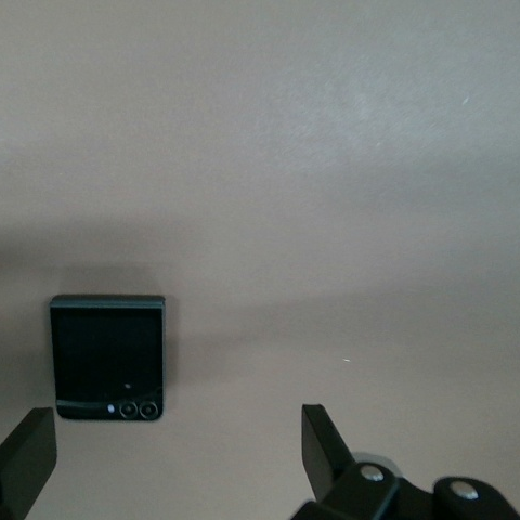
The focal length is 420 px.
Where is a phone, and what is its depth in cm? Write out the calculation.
Position in the image: (108, 338)
Endpoints: (107, 296), (107, 419)
Span in pixels = 419 − 296 = 123 px
Real span ≈ 8.4 cm
Depth = focal length × real span ÷ span in pixels = 420 × 8.4 ÷ 123 = 28.7 cm
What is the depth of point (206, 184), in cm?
26.0
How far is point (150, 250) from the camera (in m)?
0.27
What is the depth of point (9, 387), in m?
0.29
